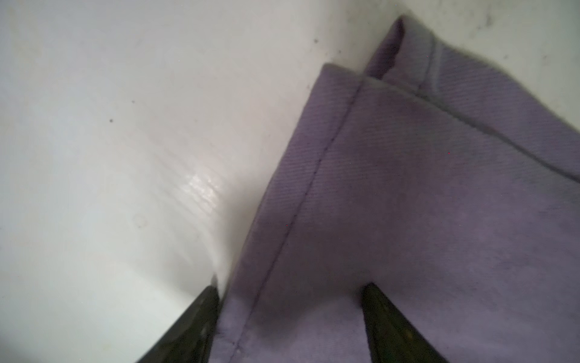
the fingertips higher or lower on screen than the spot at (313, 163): lower
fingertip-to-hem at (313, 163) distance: 60 mm
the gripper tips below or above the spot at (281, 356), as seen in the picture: above
